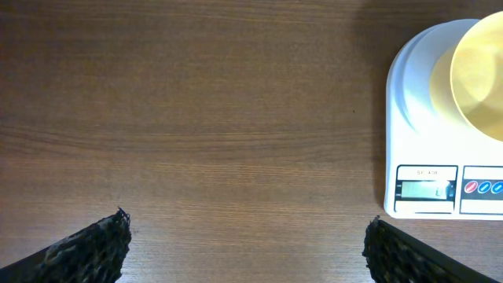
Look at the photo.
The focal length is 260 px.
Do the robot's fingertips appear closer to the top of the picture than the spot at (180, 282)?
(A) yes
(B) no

A

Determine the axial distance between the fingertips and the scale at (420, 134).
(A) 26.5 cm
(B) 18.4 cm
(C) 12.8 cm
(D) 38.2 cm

B

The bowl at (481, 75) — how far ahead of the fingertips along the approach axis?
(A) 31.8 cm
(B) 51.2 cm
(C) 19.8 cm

C

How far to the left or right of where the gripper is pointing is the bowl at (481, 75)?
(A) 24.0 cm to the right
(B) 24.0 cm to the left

A

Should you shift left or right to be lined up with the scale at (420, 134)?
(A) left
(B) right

B

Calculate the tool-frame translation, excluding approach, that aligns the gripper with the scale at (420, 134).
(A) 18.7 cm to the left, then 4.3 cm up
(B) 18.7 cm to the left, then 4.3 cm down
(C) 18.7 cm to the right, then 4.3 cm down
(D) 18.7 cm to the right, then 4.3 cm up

C

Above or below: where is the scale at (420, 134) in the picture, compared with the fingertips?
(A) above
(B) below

A

